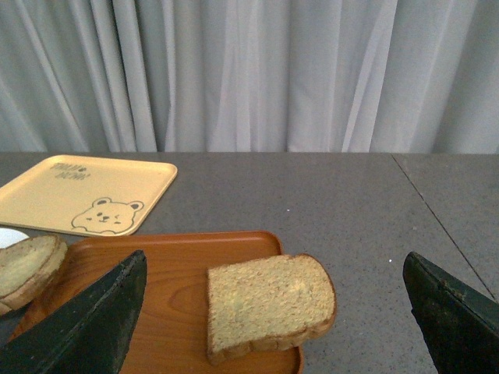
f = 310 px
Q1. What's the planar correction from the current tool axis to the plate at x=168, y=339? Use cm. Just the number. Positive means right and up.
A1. -9.6, -23.9

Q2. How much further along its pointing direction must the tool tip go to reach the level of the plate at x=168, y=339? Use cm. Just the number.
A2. 13.4

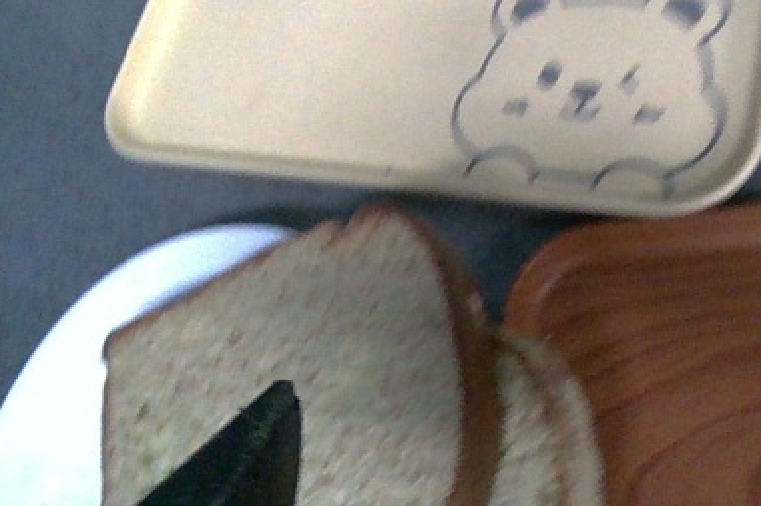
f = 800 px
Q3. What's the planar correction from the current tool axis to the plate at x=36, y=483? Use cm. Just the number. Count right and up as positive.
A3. -18.5, -17.2

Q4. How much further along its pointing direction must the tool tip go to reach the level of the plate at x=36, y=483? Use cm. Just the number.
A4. 14.1

